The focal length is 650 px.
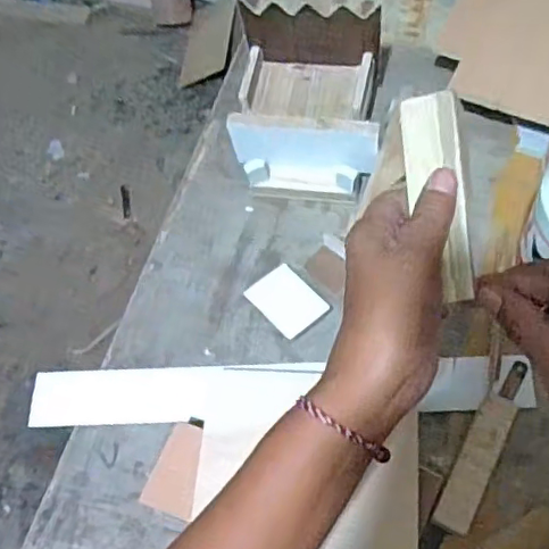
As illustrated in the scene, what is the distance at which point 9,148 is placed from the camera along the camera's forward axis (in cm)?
200.5

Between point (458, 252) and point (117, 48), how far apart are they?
1.995 meters

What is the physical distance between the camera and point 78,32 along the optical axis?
216.4cm

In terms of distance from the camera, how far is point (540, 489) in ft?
1.536

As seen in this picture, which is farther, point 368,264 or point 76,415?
point 76,415

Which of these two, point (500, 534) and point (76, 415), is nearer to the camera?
point (500, 534)

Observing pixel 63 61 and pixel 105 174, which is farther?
pixel 63 61

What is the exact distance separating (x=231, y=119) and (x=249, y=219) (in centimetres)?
9.4

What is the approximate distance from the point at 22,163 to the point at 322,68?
60.14 inches

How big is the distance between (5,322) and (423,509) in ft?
4.625

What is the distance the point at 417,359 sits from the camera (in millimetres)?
282

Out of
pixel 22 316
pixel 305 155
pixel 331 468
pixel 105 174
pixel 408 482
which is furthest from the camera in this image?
pixel 105 174

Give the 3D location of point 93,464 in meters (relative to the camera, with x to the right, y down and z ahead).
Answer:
(-0.147, 0.156, 0.534)

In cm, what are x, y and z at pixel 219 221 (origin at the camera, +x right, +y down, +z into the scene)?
(-5.2, -5.1, 63.4)

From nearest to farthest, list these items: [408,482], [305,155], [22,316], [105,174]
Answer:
[408,482] → [305,155] → [22,316] → [105,174]

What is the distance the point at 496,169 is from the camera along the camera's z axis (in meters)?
0.625

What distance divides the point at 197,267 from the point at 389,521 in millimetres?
291

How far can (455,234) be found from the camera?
305 millimetres

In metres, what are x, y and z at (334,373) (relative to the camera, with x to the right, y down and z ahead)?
(0.026, 0.043, 0.281)

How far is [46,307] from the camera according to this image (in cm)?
161.7

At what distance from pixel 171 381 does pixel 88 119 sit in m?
1.595

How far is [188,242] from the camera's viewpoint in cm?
62.5

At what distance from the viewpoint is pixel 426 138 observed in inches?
12.90
